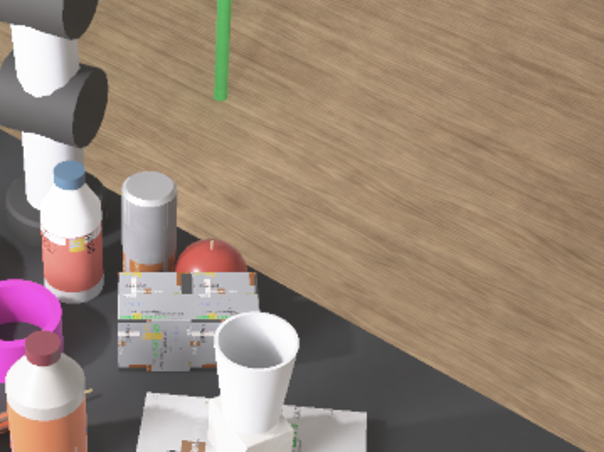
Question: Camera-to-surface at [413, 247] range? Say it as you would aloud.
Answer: two hundred seventy-two centimetres

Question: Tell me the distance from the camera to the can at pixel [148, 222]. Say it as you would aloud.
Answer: one hundred forty-one centimetres

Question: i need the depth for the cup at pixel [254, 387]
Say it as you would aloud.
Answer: one hundred twenty-two centimetres

